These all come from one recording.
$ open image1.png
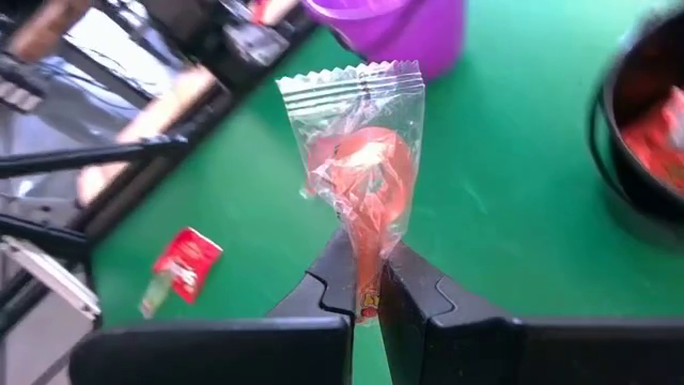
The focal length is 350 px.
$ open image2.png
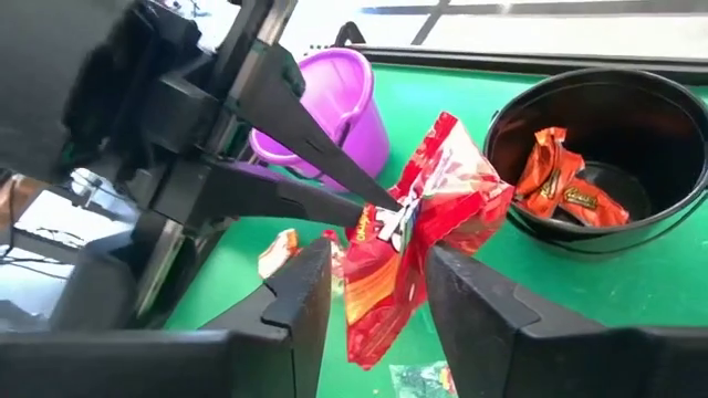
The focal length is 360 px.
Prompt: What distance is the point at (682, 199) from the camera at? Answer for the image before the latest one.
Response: 163 mm

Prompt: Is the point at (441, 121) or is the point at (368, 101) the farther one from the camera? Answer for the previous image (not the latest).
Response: The point at (441, 121)

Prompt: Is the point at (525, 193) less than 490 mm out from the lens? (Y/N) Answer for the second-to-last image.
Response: Y

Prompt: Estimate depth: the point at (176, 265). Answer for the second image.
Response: 165 mm

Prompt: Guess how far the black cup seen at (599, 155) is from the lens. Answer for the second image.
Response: 349 mm

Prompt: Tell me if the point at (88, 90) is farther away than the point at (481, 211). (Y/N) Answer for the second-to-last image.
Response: Y

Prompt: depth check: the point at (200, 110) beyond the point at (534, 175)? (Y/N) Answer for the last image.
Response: N

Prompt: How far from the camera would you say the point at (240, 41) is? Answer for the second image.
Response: 131 mm

